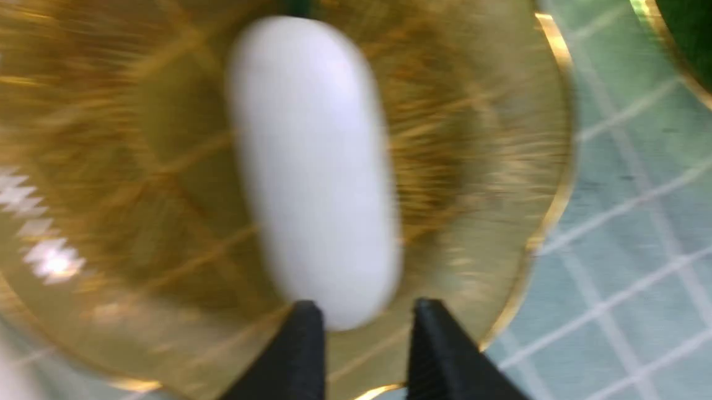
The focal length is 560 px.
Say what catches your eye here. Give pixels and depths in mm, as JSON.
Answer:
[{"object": "blurred radish", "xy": [316, 166], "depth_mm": 206}]

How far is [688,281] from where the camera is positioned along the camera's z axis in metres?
0.276

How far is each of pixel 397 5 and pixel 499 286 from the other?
12.9cm

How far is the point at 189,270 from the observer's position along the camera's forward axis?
255 mm

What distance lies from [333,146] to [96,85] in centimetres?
10.9

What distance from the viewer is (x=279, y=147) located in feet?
0.682

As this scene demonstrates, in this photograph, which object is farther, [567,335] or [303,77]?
[567,335]

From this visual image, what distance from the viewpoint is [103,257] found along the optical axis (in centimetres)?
24.6

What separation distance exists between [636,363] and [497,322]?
98 millimetres

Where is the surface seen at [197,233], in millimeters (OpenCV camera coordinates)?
(-72, 15, 254)

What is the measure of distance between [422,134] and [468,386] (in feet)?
0.597

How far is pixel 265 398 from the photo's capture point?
0.078 m

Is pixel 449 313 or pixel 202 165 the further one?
pixel 202 165

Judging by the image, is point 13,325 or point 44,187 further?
point 13,325

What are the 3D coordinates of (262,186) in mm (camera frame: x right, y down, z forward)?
(-36, -5, 215)

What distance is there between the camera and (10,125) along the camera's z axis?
22.2 centimetres

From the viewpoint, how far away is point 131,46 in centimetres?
23.5

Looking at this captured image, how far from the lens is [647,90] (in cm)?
25.5
